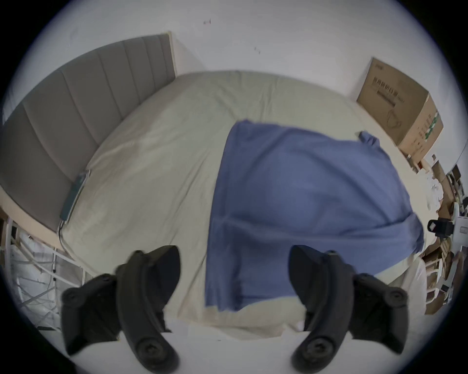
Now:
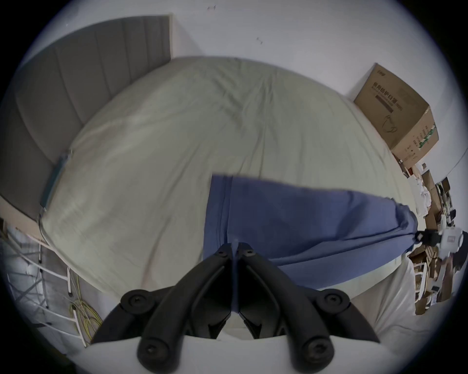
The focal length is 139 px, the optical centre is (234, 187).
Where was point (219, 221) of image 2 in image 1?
[222, 230]
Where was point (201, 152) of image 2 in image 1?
[206, 169]
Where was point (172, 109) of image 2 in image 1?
[178, 129]
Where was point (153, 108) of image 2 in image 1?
[161, 129]
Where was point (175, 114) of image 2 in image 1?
[182, 134]
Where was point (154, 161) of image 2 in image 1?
[164, 179]
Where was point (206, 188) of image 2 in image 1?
[210, 202]
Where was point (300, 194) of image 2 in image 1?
moved
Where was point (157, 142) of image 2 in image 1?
[166, 161]
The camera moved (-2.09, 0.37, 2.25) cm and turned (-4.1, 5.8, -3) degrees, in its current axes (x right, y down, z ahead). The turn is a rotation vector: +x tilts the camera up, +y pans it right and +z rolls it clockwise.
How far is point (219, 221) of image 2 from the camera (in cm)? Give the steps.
Same point in image 1: (222, 230)
Lens distortion: small
With the camera's turn undone = (222, 230) rotated by (4.1, -5.8, 3) degrees = (206, 219)
Parallax in x = 206 − 219 = -13 px
Pixels from centre = 206 − 234 = -28 px
Depth = (focal length × move right − pixels from centre × move ahead) / parallax = (139 × (-2.09) − (-28) × 2.25) / (-13) = (-290.51 − (-63)) / (-13) = -227.51 / (-13) = 17.5 cm
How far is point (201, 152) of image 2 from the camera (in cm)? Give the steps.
Same point in image 1: (206, 169)
Lens distortion: small
With the camera's turn undone = (206, 169) rotated by (4.1, -5.8, 3) degrees = (192, 156)
Parallax in x = 192 − 201 = -9 px, too small to triangulate
Depth by eye ≈ 21.5 cm
